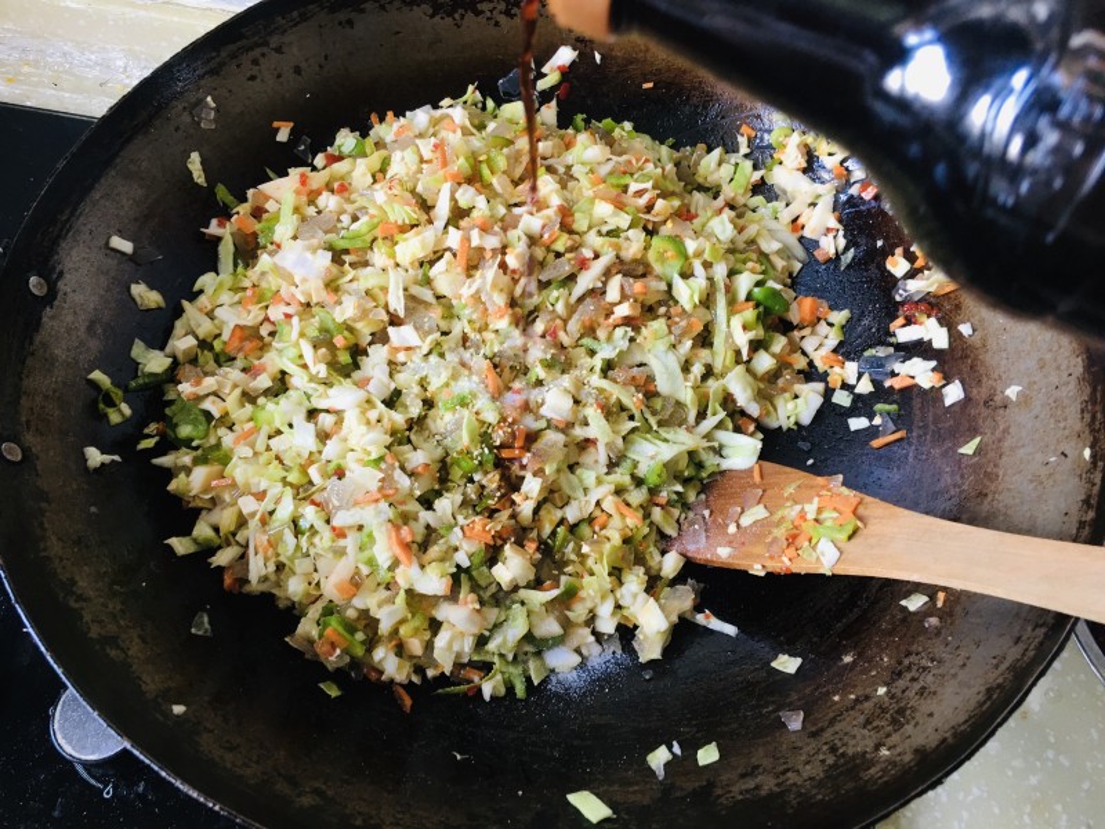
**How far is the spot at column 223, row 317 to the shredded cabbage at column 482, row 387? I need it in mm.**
distance from the spot at column 223, row 317 to the shredded cabbage at column 482, row 387 is roughly 85 mm

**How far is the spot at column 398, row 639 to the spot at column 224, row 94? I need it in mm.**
distance from the spot at column 398, row 639 to the spot at column 224, row 94 is roughly 178 mm

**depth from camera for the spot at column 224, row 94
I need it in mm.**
The distance between the camera and the spot at column 224, row 94 comes out to 403 mm.

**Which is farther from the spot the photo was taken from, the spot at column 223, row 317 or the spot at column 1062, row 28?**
Between the spot at column 1062, row 28 and the spot at column 223, row 317, the one that lies farther from the camera is the spot at column 223, row 317.

